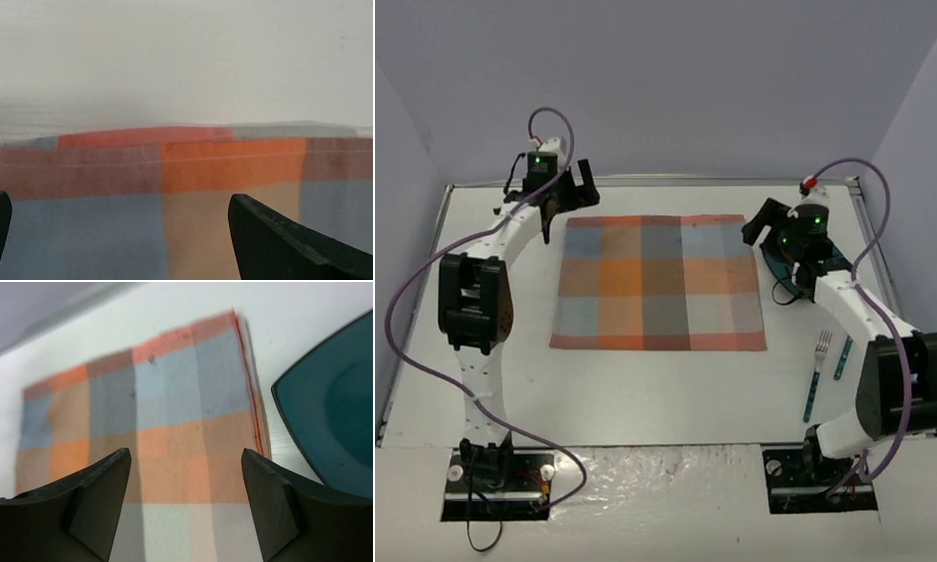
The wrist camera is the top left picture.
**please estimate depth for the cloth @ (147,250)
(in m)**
approx. 0.212 meters

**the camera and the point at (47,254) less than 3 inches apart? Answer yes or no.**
no

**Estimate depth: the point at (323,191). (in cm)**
approx. 27.6 centimeters

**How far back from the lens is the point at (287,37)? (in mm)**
approx. 270 millimeters

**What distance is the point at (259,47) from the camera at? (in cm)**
approx. 25.8 centimeters

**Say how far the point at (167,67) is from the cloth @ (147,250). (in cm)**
approx. 10.6 centimeters

